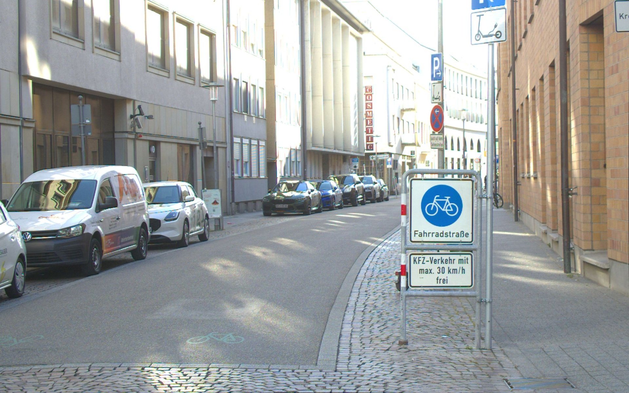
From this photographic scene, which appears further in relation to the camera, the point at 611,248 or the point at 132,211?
the point at 132,211

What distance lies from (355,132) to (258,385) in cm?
6764

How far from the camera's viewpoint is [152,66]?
1361 inches

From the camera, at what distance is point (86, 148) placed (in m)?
29.8

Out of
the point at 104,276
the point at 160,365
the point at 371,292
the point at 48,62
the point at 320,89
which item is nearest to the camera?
the point at 160,365

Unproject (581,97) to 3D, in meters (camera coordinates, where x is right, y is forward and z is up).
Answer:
(4.03, 16.80, 1.42)

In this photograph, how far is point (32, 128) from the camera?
83.4 ft

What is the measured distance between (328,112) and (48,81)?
3896cm

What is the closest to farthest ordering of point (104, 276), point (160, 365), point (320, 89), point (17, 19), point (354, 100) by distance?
point (160, 365)
point (104, 276)
point (17, 19)
point (320, 89)
point (354, 100)

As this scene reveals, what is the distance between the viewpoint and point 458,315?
12.8 meters

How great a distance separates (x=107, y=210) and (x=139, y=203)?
5.71 feet

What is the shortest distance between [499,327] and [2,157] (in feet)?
48.9

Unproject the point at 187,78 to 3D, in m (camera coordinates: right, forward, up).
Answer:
(-4.24, 38.21, 3.86)

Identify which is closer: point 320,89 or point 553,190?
point 553,190

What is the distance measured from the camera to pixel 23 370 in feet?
30.3

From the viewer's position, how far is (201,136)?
39.8m

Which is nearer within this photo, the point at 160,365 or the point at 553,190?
the point at 160,365

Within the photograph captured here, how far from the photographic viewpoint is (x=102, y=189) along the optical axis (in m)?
19.8

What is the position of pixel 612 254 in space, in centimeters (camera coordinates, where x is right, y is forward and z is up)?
(417, 1560, -86)

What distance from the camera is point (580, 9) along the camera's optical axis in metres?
16.9

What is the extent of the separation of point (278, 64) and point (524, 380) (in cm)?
4614

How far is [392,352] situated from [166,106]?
87.4ft

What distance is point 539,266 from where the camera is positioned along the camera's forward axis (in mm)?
18355
